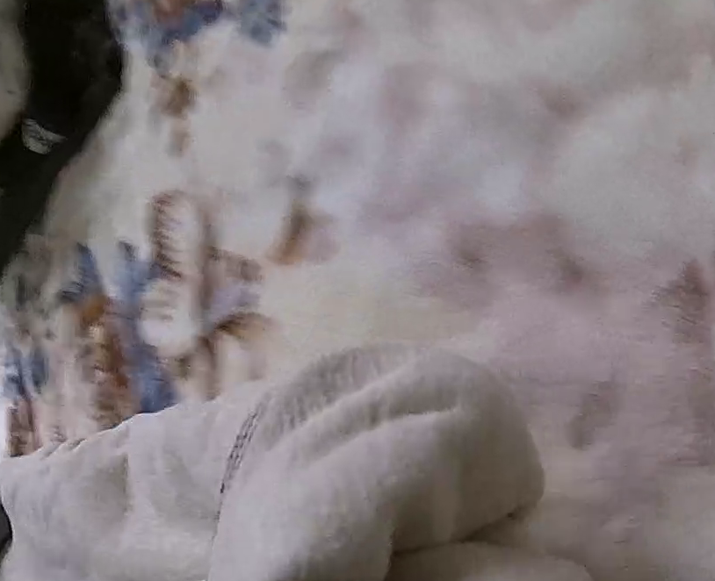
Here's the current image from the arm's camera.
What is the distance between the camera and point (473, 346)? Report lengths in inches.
5.6 inches.

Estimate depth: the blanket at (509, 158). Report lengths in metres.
0.140 metres.

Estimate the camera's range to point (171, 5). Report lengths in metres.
0.271 metres.

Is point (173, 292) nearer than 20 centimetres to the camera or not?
No.

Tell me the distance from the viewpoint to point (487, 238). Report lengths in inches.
5.7 inches.

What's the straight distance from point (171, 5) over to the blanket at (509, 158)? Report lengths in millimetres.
238 millimetres.

